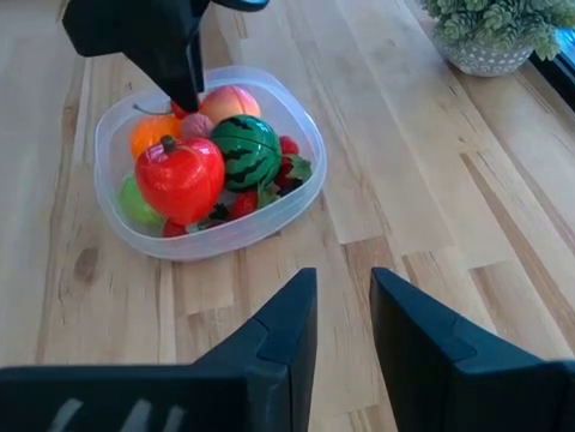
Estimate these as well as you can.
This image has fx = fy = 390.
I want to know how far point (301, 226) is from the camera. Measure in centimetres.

32.3 cm

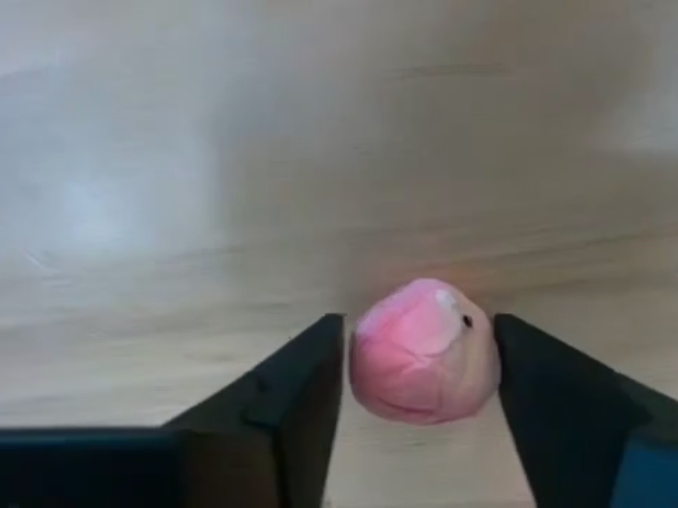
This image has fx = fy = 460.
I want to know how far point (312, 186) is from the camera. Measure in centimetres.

10.6 cm

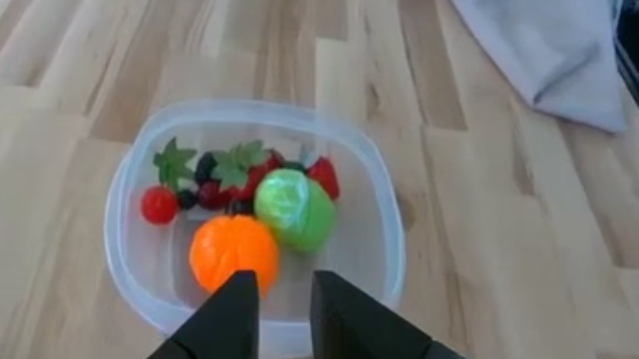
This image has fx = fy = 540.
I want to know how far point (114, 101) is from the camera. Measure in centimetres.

41.5 cm

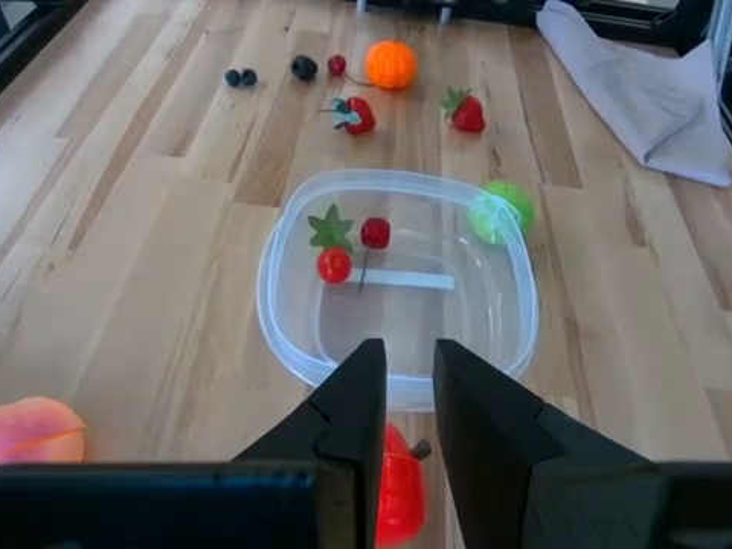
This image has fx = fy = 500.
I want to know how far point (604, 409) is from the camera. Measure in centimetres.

31.3 cm

